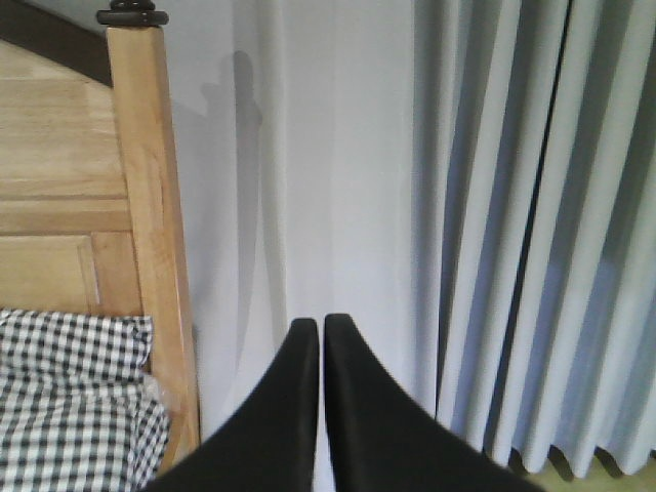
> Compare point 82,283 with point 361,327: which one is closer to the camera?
Point 82,283.
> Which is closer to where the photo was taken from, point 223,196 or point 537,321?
Point 223,196.
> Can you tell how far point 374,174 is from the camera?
870 mm.
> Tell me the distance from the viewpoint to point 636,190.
1015 mm.
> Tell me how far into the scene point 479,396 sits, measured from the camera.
1153 mm.
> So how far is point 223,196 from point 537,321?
733 mm.
